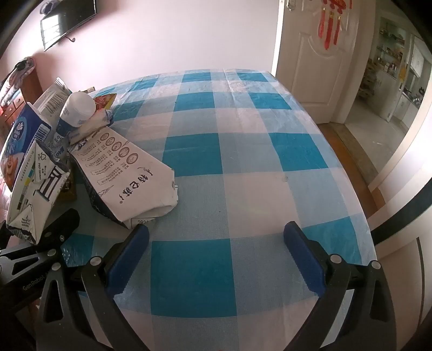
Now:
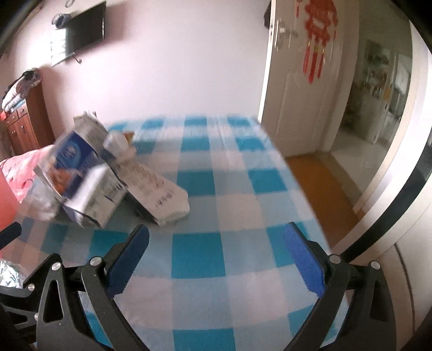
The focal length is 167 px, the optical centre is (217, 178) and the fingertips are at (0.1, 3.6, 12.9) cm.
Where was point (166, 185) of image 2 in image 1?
[143, 162]
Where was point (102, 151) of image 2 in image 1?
[58, 123]
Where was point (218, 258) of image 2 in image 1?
[224, 282]
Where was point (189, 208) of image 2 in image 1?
[177, 198]
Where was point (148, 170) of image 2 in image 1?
[121, 141]
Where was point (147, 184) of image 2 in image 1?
[116, 163]
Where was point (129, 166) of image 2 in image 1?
[98, 138]
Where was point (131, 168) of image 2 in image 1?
[100, 139]
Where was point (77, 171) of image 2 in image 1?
[23, 155]
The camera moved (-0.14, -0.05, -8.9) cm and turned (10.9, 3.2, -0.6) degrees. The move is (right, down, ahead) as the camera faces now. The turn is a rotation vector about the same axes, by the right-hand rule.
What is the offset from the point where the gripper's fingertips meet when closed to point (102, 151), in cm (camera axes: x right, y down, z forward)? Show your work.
Same point in image 1: (58, 123)
Lens distortion: too large to triangulate
Depth by eye ≈ 18.8 cm
Right of the camera ≈ -15.9 cm
Down from the camera ≈ -3.7 cm
From the fingertips = (right, down, depth) - fingertips = (-15.9, -3.7, 18.8) - (0.1, 3.6, 12.9) = (-16.0, -7.3, 5.9) cm
Would the fingertips close on that exact spot? no
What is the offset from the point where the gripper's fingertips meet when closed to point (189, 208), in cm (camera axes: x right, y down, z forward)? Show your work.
Same point in image 1: (177, 198)
Lens distortion: small
With the camera's turn undone = (177, 198) rotated by (-10.9, -3.2, 0.6) degrees = (165, 231)
Shift in x = 165 - 189 = -24 px
Pixels from centre = 165 - 217 = -52 px
Depth = (focal length * move right - pixels from centre * move ahead) / shift = (167 * (-0.14) - (-52) * (-8.9)) / (-24) = (-23.38 - 462.8) / (-24) = -486.18 / (-24) = 20.3 cm
Right of the camera = (x - centre x) * depth / focal length = (189 - 217) * 20.3 / 167 = -3.4 cm
Down from the camera = (y - centre y) * depth / focal length = (208 - 178) * 20.3 / 167 = 3.6 cm
From the fingertips = (right, down, depth) - fingertips = (-3.4, 3.6, 20.3) - (0.1, 3.6, 12.9) = (-3.5, 0.0, 7.4) cm
Would the fingertips close on that exact spot? no
